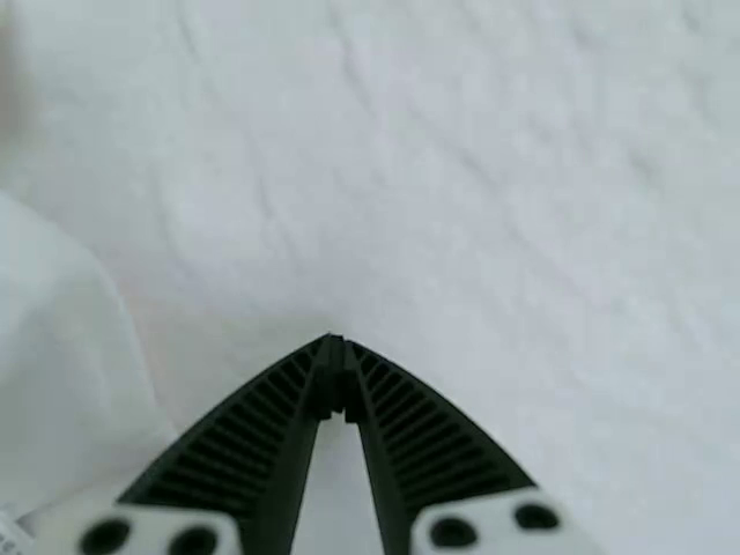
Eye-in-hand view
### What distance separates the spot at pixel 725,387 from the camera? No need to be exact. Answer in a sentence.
It's 13 cm away.

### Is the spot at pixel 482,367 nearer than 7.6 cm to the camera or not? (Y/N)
N

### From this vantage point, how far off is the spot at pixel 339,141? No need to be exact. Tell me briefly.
13 cm or so.

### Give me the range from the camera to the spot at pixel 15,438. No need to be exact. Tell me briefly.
About 14 cm from the camera.

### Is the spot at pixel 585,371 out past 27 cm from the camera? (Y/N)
N

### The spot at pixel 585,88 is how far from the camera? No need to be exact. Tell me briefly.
Approximately 12 cm.

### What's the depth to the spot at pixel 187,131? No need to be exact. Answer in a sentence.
I'd say 13 cm.

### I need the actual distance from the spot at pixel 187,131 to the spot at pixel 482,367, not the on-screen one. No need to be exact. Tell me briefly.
approx 9 cm

